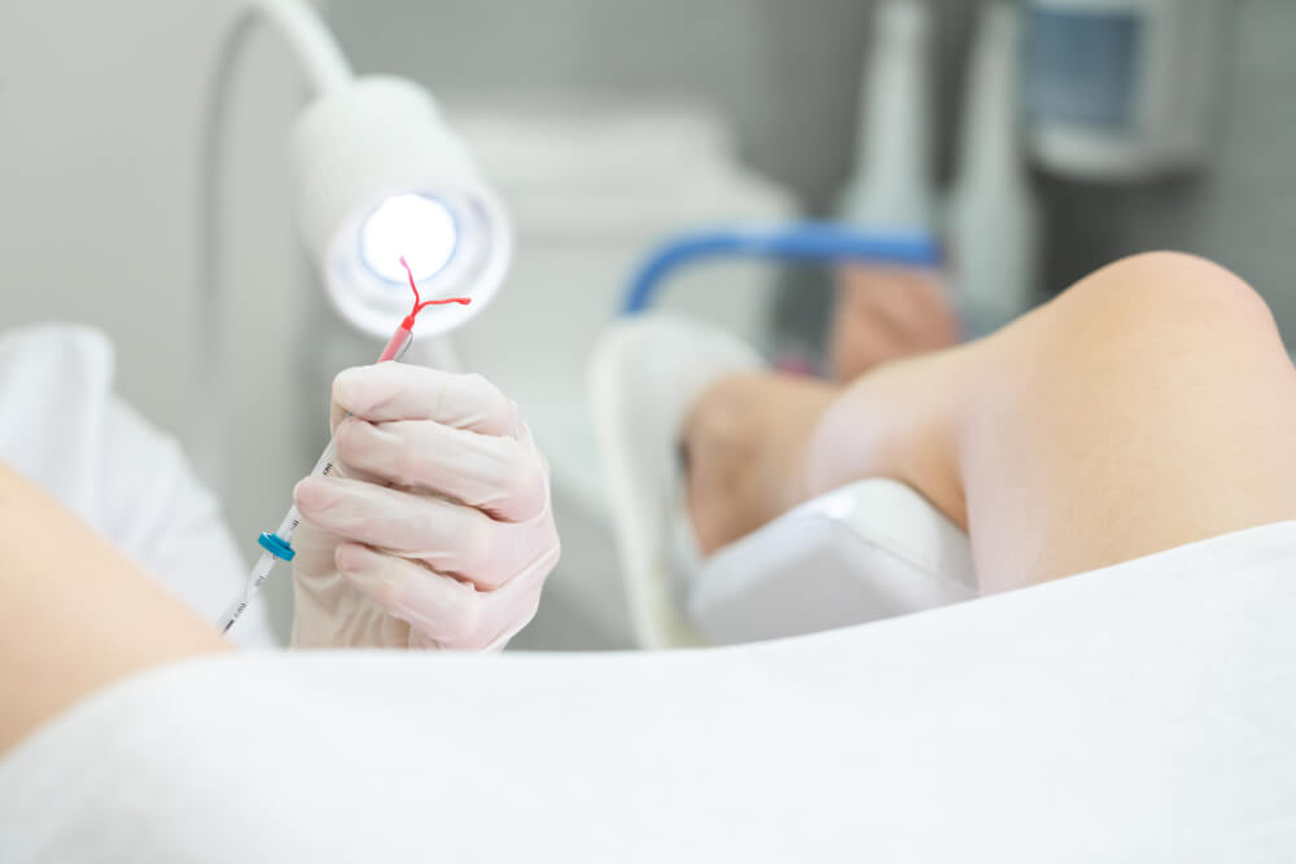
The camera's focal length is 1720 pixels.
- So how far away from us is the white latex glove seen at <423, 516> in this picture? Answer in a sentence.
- Judging by eye, the white latex glove seen at <423, 516> is 58.4 cm from the camera.
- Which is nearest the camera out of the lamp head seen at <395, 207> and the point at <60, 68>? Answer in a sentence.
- In this photo, of the lamp head seen at <395, 207> and the point at <60, 68>, the one closer to the camera is the lamp head seen at <395, 207>.
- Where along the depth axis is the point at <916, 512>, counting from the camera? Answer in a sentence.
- The point at <916, 512> is at a depth of 71.7 cm.
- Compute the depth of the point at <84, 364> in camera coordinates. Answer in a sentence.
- The image puts the point at <84, 364> at a depth of 88.1 cm.
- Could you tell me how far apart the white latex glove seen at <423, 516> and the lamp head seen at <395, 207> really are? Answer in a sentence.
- The vector from the white latex glove seen at <423, 516> to the lamp head seen at <395, 207> has a length of 18.5 cm.
